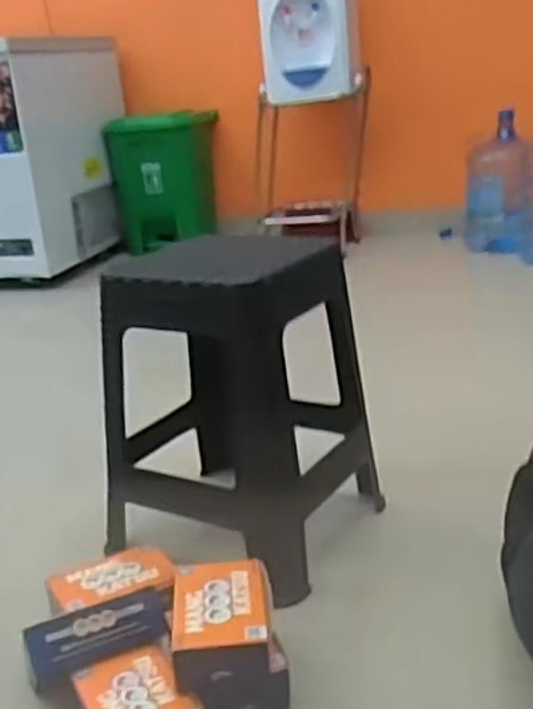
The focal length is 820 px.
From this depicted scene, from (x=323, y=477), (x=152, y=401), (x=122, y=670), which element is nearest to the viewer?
(x=122, y=670)

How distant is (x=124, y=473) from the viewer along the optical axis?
4.253ft

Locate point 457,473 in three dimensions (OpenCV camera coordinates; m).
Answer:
(0.332, 0.208, 1.423)

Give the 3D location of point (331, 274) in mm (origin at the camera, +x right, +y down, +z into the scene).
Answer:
(101, -122, 1285)

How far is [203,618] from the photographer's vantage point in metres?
0.95

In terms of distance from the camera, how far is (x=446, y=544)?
138.8 cm

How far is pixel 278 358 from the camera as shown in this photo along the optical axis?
1143 mm

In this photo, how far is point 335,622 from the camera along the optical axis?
1.36 metres

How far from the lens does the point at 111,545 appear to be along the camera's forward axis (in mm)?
1335

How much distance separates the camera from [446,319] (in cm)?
182.4

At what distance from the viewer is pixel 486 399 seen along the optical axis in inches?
59.66

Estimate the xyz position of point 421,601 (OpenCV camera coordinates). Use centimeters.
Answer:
(26.3, 41.9, 136.5)

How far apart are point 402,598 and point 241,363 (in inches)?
21.20

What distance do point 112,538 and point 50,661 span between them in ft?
1.19

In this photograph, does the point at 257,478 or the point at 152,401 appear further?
the point at 152,401

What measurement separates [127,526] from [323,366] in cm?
42.1

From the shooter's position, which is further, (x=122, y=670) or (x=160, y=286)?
(x=160, y=286)

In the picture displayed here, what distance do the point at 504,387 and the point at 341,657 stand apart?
1.913 feet

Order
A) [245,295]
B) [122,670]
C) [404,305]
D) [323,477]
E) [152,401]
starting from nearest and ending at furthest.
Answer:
[122,670] → [245,295] → [323,477] → [152,401] → [404,305]

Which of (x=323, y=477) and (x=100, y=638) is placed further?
(x=323, y=477)

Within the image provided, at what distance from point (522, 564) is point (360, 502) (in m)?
0.50

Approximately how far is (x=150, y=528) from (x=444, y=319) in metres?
0.86

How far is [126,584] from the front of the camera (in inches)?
45.49
